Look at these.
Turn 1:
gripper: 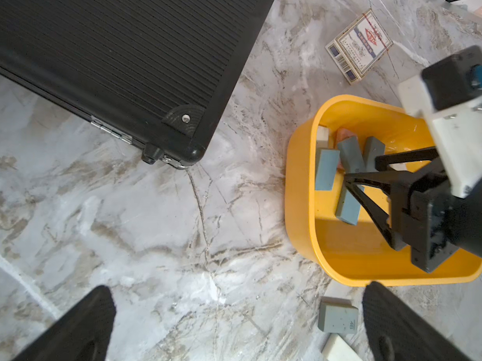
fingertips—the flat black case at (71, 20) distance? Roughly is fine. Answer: 0.20 m.
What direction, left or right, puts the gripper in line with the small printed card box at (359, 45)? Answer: Right.
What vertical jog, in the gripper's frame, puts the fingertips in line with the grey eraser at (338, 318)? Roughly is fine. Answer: 0.19 m down.
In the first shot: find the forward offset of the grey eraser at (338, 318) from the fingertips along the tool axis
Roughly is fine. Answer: 0.11 m.
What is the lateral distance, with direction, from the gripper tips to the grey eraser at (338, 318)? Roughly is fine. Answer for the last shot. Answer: 0.10 m to the right.
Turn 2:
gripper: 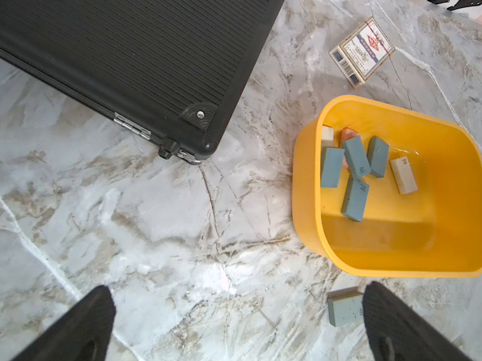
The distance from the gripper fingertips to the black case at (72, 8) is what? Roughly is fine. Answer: 0.22 m.
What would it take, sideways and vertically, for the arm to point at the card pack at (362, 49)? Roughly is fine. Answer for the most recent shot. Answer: 0.17 m to the right, 0.04 m up.
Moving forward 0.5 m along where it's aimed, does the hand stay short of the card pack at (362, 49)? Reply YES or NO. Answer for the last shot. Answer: NO.
